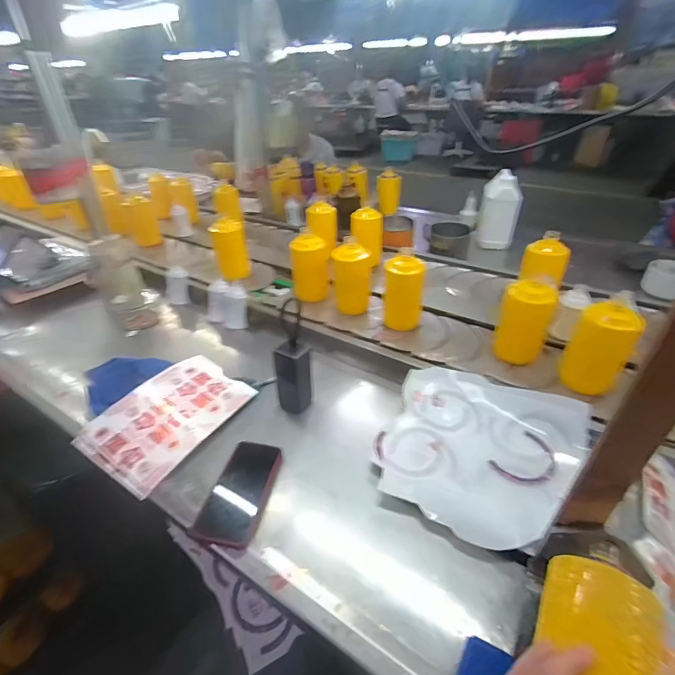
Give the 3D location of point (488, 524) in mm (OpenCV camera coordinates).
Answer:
(213, 265, 526)

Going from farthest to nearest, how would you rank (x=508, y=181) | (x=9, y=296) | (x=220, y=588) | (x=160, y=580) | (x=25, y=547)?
(x=160, y=580) > (x=508, y=181) > (x=9, y=296) > (x=25, y=547) > (x=220, y=588)

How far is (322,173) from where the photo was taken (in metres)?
1.583

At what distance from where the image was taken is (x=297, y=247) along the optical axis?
0.943 metres

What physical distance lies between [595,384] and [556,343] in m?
0.109

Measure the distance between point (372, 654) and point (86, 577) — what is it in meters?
1.396

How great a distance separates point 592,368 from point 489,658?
0.571m

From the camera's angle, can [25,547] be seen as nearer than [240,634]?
No

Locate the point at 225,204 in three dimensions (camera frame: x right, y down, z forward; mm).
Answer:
(-426, -506, 1421)

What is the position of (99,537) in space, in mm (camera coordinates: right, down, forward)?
(-883, 741, 1381)

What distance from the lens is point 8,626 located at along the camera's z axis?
82.5cm

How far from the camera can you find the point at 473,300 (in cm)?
106.4

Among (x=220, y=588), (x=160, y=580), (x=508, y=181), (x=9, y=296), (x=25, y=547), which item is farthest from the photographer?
(x=160, y=580)

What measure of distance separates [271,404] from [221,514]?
0.211m

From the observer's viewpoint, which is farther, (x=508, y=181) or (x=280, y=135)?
(x=280, y=135)

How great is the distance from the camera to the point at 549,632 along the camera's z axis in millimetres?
330

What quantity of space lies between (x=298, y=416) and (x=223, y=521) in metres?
0.219

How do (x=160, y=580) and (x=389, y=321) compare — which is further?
(x=160, y=580)

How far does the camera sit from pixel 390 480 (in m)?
0.565

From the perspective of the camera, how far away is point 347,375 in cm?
83.8

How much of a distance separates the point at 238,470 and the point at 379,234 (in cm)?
81.0

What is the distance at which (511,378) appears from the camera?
83.8cm

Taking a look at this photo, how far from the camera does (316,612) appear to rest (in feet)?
1.429
